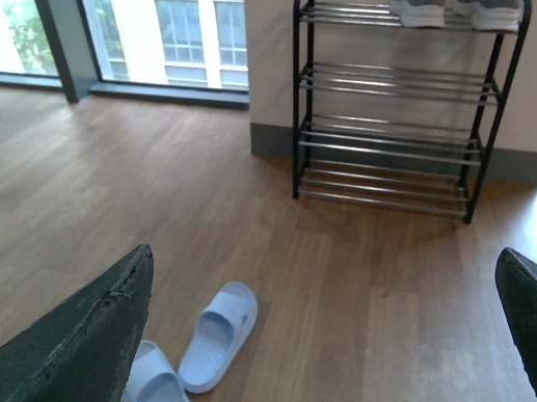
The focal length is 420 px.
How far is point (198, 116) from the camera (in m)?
1.483
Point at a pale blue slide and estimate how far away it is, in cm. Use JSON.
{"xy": [224, 324], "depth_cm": 71.4}
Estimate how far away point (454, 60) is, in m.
1.047
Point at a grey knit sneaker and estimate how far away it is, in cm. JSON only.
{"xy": [419, 2], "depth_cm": 80.2}
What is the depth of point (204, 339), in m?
0.706
